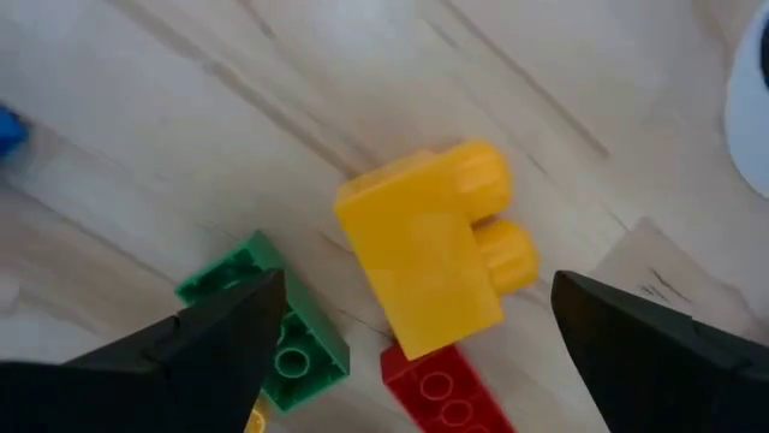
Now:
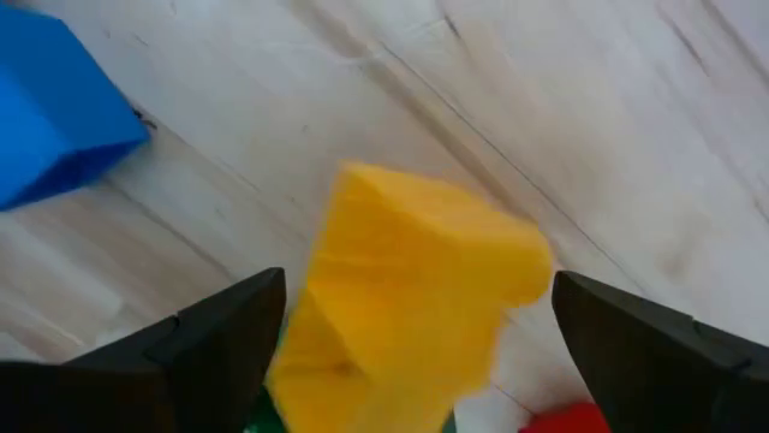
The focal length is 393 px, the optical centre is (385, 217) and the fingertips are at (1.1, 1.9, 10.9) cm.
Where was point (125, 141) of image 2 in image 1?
[5, 135]
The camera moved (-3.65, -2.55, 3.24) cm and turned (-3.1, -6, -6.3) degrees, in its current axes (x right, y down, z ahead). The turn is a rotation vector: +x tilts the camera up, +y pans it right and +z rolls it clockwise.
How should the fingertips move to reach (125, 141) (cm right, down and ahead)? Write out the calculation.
In image 1: (5, 135)
Lens distortion: small
Without the rotation = (5, 135) rotated by (3.1, 6, 6.3) degrees = (84, 84)
Shift in y = 84 - 141 = -57 px
Pixels from centre = 84 - 217 = -133 px
Depth = (focal length * move down - pixels from centre * move ahead) / shift = (393 * (-2.55) - (-133) * 3.24) / (-57) = (-1002.15 - (-430.92)) / (-57) = -571.23 / (-57) = 10.0 cm
Right of the camera = (x - centre x) * depth / focal length = (125 - 385) * 10.0 / 393 = -6.6 cm
Down from the camera = (y - centre y) * depth / focal length = (141 - 217) * 10.0 / 393 = -1.9 cm
From the fingertips = (right, down, depth) - fingertips = (-6.6, -1.9, 10.0) - (1.1, 1.9, 10.9) = (-7.7, -3.8, -0.9) cm
Is that point where the fingertips would close? no
